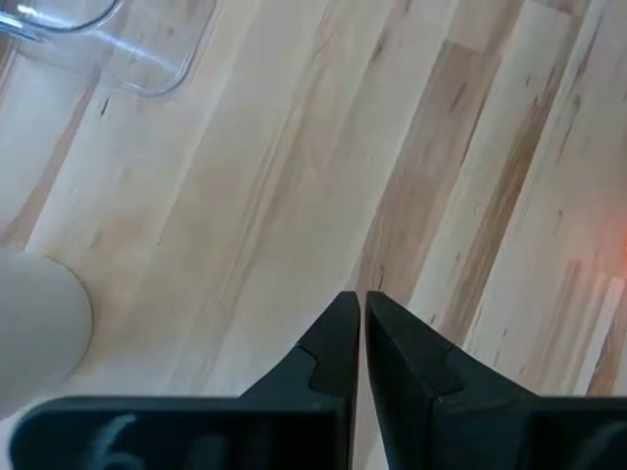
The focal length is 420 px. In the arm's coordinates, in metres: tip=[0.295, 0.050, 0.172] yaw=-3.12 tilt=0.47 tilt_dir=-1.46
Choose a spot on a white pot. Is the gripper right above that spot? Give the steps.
White pot: pixel (1, 302)
Spot straight below the gripper: (353, 298)
Offset right in the picture ~ -0.172 m
Offset up in the picture ~ 0.000 m
Picture right, in the arm's axes = (cos(yaw), sin(yaw)) = (cos(-3.12), sin(-3.12)) = (-1.000, -0.022)
Picture up, in the arm's axes = (-sin(yaw), cos(yaw)) = (0.022, -1.000)
Move = offset right * picture right + offset up * picture up = -0.172 * (-1.000, -0.022) + 0.000 * (0.022, -1.000) = (0.172, 0.004) m
New position = tip + move = (0.295, 0.050) + (0.172, 0.004) = (0.467, 0.054) m
Length of the move = sqrt(0.172**2 + 0.004**2) = 0.172 m
Lined up (within 0.02 m)? 0.172 >= 0.02, so no
